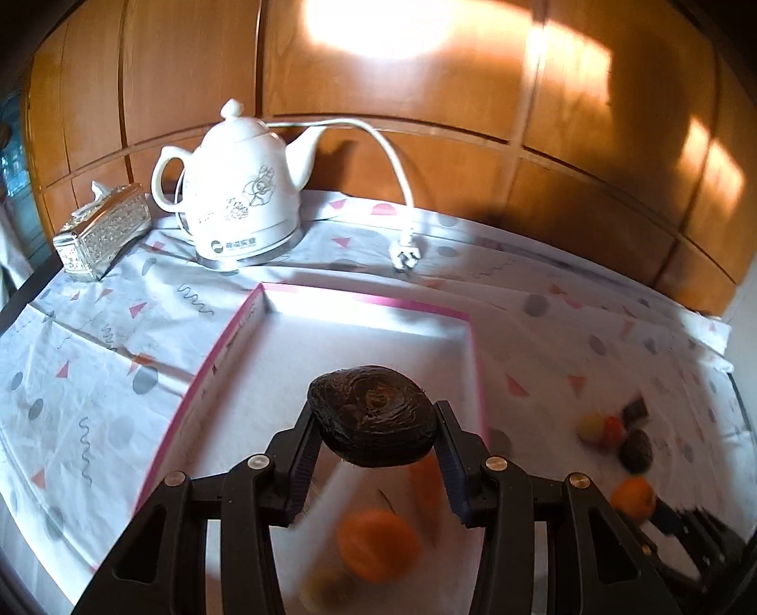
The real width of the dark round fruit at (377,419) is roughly 41 mm.
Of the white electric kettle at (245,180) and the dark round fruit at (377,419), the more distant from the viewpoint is the white electric kettle.
